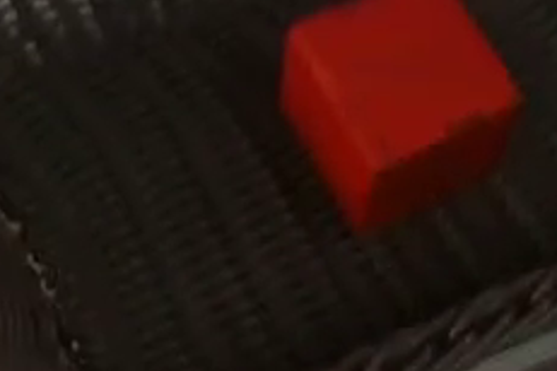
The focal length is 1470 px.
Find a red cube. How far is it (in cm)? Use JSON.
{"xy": [401, 102], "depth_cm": 40.6}
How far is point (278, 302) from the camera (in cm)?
43.1
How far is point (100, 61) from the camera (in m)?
0.468
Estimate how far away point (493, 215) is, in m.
0.451
